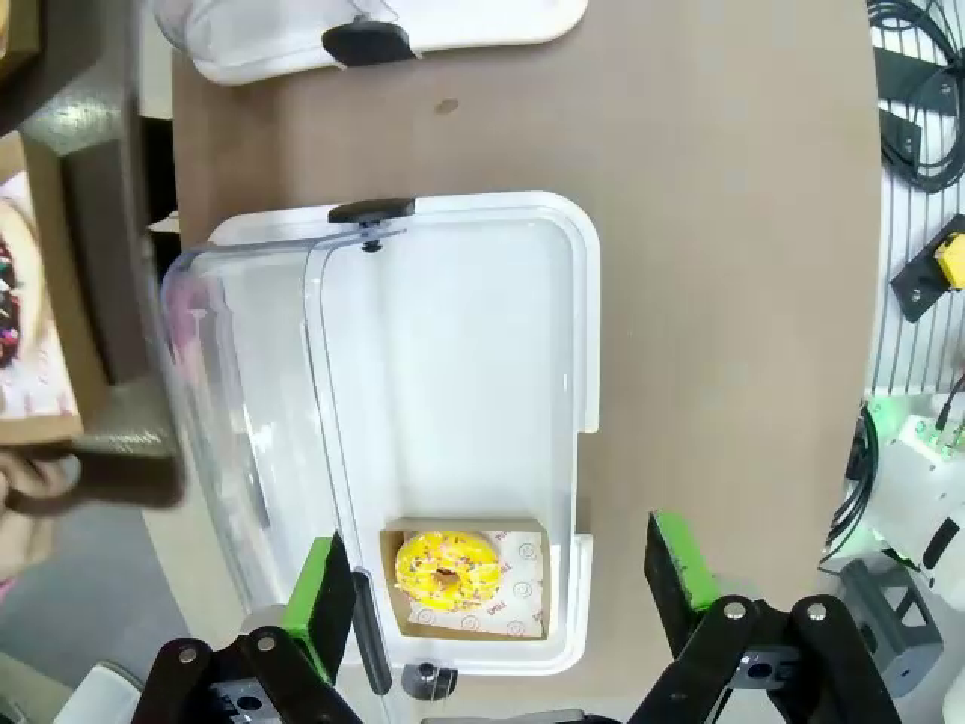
Query: width of the yellow donut at <447, 569>?
Result: 9.0 cm
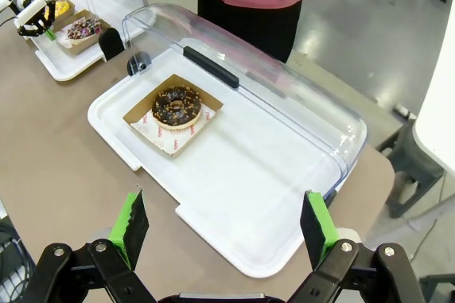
Query: width of the donut at <177, 104>?
Result: 9.2 cm
